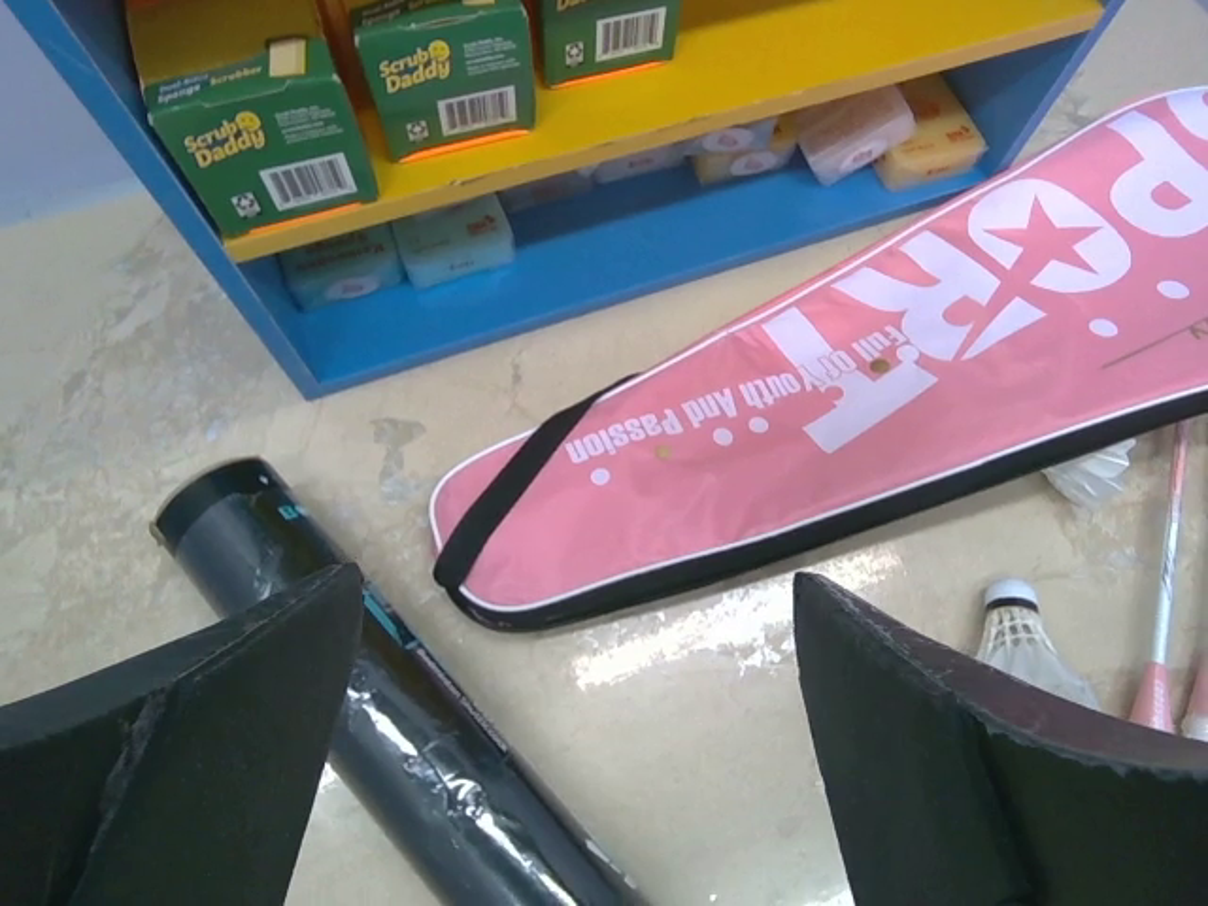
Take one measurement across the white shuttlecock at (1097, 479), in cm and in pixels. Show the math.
Actual size: about 2.8 cm
Edge pixels: (1089, 455), (1105, 500)
Size in pixels = sqrt((1105 - 1089)^2 + (500 - 455)^2) = 48 px
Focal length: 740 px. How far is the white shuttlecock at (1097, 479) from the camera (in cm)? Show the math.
Depth = focal length * actual size / size in pixels = 740 * 2.8 / 48 = 43.2 cm
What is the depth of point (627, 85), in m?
0.373
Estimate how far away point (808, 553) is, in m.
0.429
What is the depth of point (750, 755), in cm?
38.5
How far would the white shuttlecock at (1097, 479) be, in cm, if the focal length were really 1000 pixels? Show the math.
Depth = focal length * actual size / size in pixels = 1000 * 2.8 / 48 = 58.3 cm
